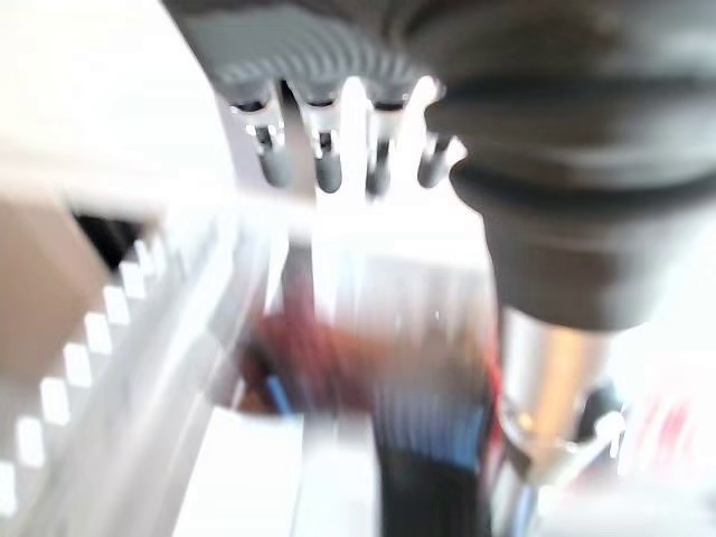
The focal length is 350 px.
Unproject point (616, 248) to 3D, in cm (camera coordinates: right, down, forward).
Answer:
(4.5, -0.7, 6.3)

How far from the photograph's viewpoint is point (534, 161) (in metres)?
0.059

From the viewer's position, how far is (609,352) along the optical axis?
0.086 metres

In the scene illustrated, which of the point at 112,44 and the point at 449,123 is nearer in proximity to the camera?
the point at 449,123

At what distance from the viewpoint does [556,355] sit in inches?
3.62

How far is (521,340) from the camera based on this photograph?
3.74 inches

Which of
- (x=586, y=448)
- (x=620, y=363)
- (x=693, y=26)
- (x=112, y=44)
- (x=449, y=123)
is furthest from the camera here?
(x=112, y=44)

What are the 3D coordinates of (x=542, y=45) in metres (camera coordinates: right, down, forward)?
(0.023, -0.032, 0.047)

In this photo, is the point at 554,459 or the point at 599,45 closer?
the point at 599,45

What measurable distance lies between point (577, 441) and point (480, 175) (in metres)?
0.104

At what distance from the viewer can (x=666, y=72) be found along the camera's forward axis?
44 mm

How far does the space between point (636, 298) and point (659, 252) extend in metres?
0.012

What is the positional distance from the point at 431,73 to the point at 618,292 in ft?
0.183

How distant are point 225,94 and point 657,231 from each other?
0.328 ft

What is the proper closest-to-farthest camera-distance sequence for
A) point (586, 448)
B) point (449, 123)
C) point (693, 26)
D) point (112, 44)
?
point (693, 26), point (449, 123), point (586, 448), point (112, 44)

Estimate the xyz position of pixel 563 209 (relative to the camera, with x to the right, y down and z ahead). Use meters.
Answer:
(0.035, -0.014, 0.061)

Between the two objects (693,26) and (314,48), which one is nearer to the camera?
(693,26)

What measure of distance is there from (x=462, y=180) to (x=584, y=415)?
8.6 cm

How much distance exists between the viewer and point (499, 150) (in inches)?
2.41

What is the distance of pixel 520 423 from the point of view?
0.123 metres

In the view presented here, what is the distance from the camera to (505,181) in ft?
0.216

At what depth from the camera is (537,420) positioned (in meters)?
0.117

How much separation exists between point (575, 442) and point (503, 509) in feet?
0.383
